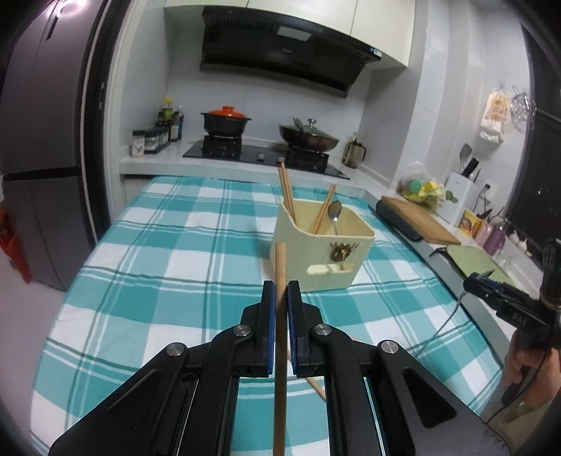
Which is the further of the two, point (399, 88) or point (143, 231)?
point (399, 88)

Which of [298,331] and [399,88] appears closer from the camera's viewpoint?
[298,331]

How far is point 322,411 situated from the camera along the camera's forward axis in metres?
0.193

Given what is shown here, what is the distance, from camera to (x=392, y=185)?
3.277 feet

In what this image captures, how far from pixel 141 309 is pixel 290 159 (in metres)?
0.929

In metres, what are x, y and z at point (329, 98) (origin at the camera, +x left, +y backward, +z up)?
(-0.321, -1.149, 0.839)

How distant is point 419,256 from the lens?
1.907 ft

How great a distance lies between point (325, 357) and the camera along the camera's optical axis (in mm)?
65

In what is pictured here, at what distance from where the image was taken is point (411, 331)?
323 mm

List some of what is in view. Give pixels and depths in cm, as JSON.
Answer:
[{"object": "cream utensil holder", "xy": [320, 260], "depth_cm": 33.8}, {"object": "wooden chopstick", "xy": [279, 267], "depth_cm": 13.4}]

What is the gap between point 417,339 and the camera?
0.307m

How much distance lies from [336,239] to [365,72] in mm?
1400

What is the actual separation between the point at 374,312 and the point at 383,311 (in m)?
0.022

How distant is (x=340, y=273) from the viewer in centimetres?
37.1

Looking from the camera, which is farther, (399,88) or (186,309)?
(399,88)

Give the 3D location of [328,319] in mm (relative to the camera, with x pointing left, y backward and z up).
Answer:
(-82, -331, -144)

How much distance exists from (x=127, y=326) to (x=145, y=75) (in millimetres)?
956

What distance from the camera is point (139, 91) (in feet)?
2.014
